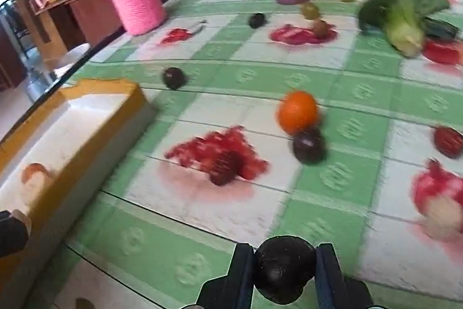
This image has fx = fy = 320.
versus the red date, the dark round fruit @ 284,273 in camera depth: closer
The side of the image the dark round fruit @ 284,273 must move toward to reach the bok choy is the right.
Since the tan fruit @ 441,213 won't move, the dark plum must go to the right in the image to meet it.
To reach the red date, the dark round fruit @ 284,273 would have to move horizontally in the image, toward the right.
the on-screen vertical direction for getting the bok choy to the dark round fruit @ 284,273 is down
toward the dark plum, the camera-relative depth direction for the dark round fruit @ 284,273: farther
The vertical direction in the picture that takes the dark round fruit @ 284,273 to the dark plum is up.
